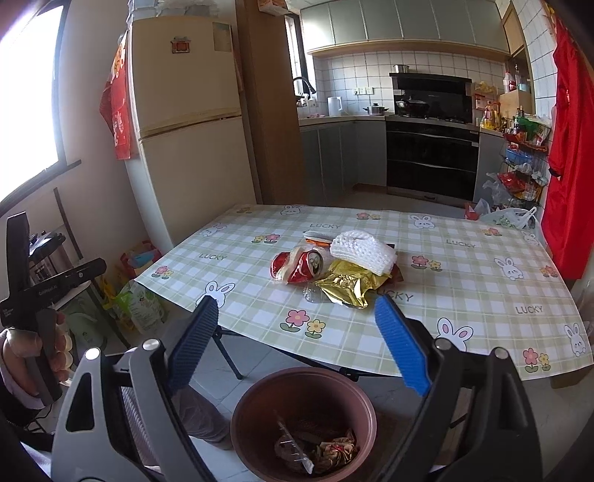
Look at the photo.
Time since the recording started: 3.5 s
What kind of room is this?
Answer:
A kitchen
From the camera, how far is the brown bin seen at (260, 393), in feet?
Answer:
1.2
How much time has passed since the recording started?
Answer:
3.5 seconds
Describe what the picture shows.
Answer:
Two robot grippers with blue inner pads are in front of a checked, bunny-patterned tablecloth with crumpled packaging on it, with a bin below and a kitchen behind.
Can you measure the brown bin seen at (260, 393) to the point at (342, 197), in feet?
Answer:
6.2
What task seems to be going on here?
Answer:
Rubbish seems to be getting cleared off the table into a bin.
